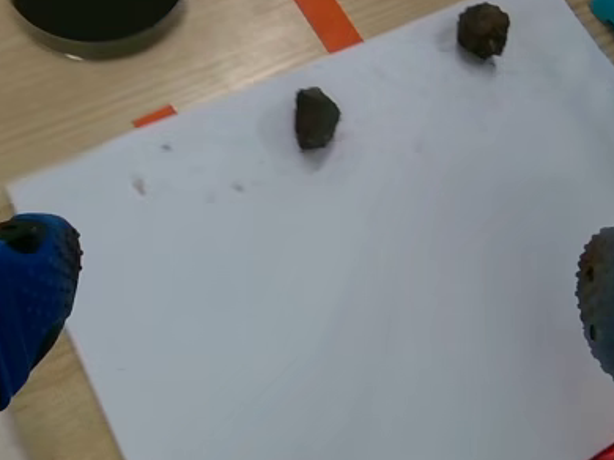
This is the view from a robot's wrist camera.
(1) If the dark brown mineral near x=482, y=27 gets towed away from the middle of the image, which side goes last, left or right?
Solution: left
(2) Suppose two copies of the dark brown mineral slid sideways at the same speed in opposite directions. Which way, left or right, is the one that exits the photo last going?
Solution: left
